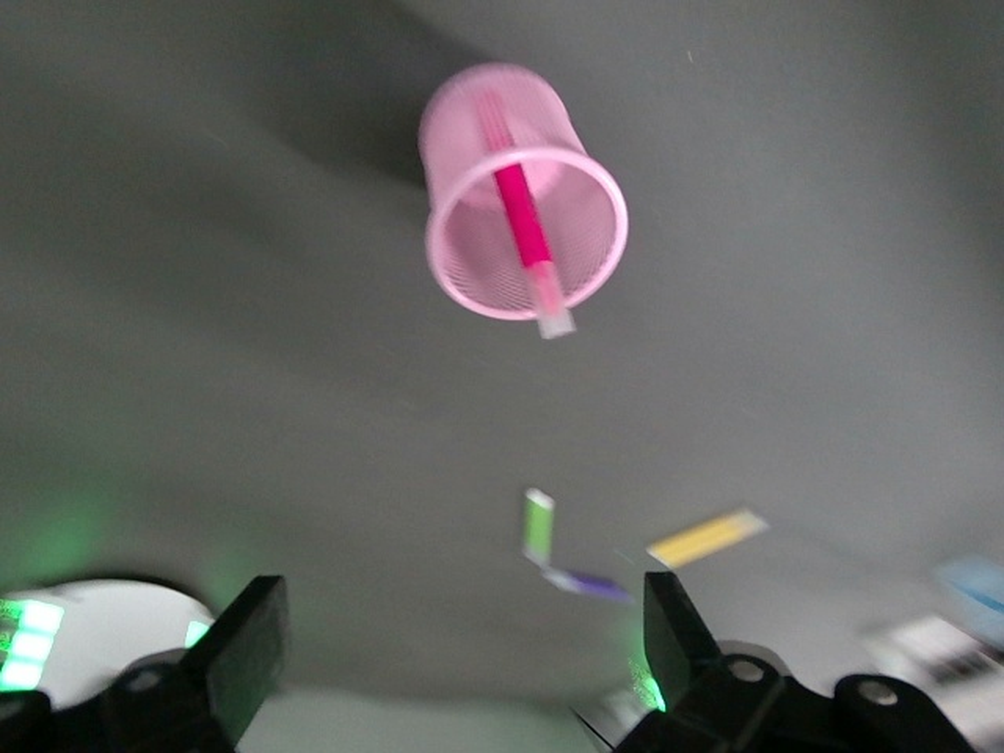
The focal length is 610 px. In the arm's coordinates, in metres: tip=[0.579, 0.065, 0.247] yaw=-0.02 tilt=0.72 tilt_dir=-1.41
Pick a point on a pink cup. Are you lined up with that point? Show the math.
Pink cup: at (472, 250)
Where the gripper would land, going straight down: (413, 175)
Gap right in the picture ≈ 0.025 m
Gap up in the picture ≈ -0.013 m
Picture right, in the arm's axes = (cos(yaw), sin(yaw)) = (cos(-0.02), sin(-0.02)) = (1.000, -0.020)
Picture up, in the arm's axes = (-sin(yaw), cos(yaw)) = (0.020, 1.000)
Move = gap right × picture right + gap up × picture up = 0.025 × (1.000, -0.020) + (-0.013) × (0.020, 1.000) = (0.025, -0.013) m
Goal = tip + move = (0.579, 0.065) + (0.025, -0.013) = (0.604, 0.052) m
Length of the move = √(0.025² + (-0.013)²) = 0.028 m
Lined up (within 0.02 m)? 0.028 ≥ 0.02, so no
